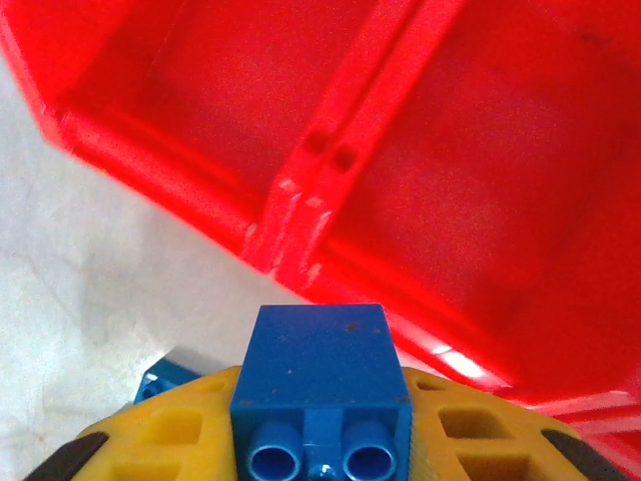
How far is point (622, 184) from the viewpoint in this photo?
0.562ft

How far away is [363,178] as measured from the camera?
19.3 centimetres

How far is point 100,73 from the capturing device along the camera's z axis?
16.9 centimetres

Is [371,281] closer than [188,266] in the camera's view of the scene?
Yes

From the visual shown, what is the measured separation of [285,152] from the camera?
0.640ft

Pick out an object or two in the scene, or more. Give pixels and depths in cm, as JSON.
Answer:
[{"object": "blue brick", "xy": [321, 372], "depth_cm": 7.5}, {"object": "red bins", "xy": [301, 191], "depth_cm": 12.1}]

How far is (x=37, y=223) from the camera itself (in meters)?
0.212

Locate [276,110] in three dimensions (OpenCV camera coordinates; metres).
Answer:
(-0.019, -0.065, 0.195)

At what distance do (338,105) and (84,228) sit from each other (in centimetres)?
16.5

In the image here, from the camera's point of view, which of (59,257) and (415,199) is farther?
(59,257)

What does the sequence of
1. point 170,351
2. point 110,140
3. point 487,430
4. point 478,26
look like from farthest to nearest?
point 170,351, point 478,26, point 110,140, point 487,430

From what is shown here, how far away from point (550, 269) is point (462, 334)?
63mm

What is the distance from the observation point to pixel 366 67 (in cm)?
11.5

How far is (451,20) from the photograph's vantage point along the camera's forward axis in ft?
0.374

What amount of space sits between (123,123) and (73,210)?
6.4cm

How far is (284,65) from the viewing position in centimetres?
19.3

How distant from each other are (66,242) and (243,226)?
4.72 inches

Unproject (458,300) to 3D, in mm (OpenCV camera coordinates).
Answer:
(71, 29, 196)
